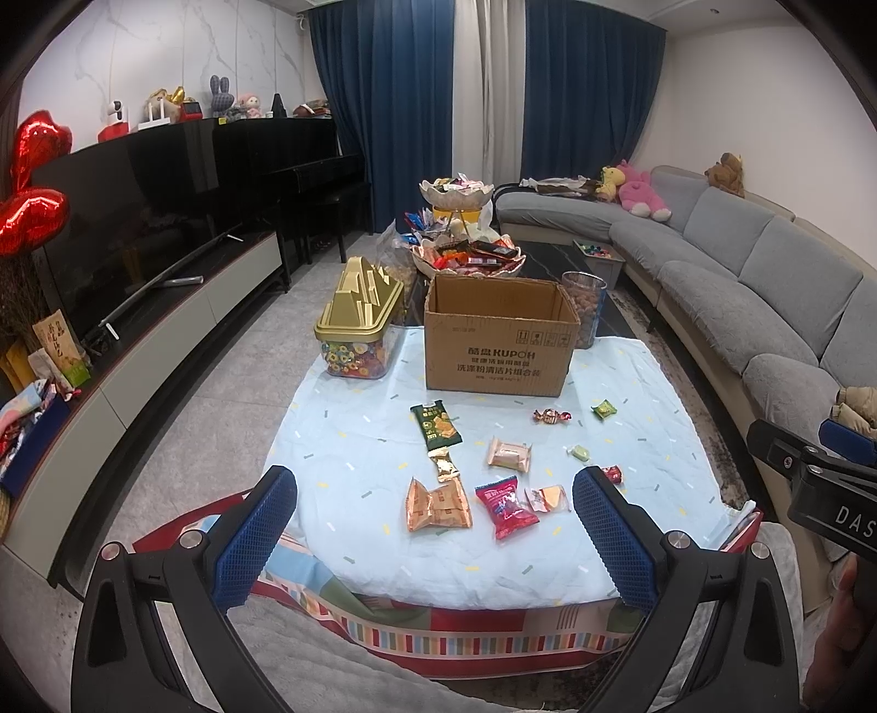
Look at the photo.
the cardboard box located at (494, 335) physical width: 8.9 inches.
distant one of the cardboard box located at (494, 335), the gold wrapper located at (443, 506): The cardboard box.
